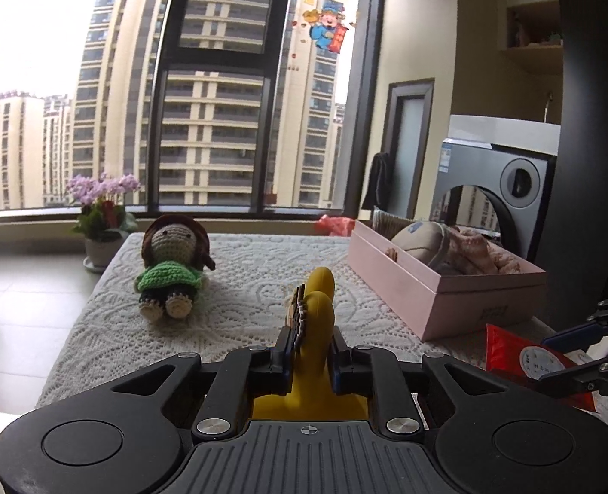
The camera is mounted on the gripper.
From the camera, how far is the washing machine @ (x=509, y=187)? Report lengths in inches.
40.4
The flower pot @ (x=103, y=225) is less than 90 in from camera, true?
yep
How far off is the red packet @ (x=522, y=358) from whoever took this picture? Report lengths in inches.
6.7
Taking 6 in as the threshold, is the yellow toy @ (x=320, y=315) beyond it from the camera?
nope
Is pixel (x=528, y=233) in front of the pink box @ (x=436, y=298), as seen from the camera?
nope
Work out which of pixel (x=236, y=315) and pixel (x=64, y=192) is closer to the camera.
pixel (x=236, y=315)
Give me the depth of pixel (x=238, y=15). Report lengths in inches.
62.3
